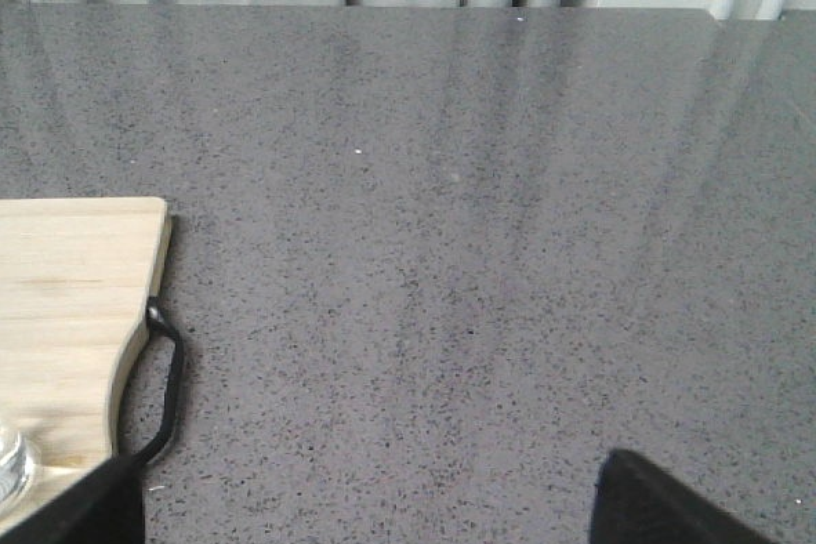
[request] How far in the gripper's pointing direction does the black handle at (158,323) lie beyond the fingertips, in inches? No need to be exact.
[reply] 9 in along the approach axis.
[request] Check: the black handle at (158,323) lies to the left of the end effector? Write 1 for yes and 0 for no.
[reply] 1
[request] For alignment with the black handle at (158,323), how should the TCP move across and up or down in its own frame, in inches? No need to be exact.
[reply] It's 4 in left and 2 in down in the gripper's frame.
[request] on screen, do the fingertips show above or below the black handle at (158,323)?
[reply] In the frame, the fingertips are below the black handle at (158,323).
